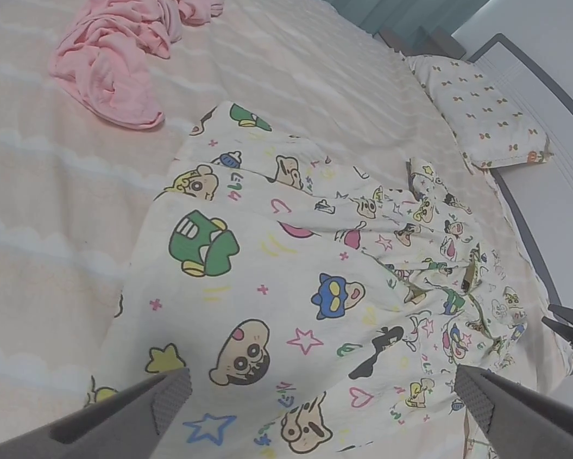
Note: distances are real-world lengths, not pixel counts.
the spot at x=280, y=280 distance from the spot at x=470, y=395	6.4 inches
camera-to-spot at x=141, y=267 distance	7.2 inches
distance from camera to the spot at x=561, y=153	28.7 inches
the spot at x=257, y=285 ↔ the spot at x=141, y=267 distance	3.3 inches
